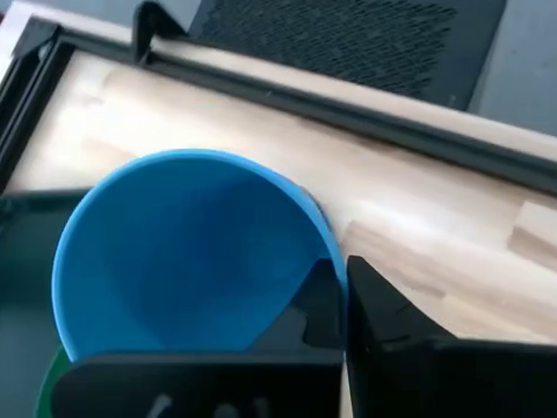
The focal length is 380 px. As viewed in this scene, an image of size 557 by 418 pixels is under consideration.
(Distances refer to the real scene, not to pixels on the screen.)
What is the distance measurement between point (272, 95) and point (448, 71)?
377 millimetres

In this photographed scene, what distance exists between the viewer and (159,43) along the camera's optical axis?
1.434ft

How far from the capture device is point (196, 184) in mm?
127

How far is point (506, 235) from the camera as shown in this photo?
0.27m

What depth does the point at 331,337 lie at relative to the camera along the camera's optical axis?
63 millimetres

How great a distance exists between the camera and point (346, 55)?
67.1 cm

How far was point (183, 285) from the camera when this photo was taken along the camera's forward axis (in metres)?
0.14

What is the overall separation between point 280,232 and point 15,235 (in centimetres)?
46.6

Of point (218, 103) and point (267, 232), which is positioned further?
point (218, 103)

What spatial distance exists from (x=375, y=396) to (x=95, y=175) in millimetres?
453

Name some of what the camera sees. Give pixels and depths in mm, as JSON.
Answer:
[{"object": "cup", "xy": [187, 261], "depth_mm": 141}]

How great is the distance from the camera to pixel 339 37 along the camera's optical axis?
0.69 meters

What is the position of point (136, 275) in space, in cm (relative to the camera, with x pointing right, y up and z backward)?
(-4.8, -2.3, -12.9)

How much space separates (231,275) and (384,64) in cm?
59.7

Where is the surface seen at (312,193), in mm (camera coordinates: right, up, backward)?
(31, 14, -340)

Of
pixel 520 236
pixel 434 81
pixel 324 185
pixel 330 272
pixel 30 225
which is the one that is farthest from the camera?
pixel 434 81

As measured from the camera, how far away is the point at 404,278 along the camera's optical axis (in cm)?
29.5

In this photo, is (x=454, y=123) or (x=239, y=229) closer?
(x=239, y=229)
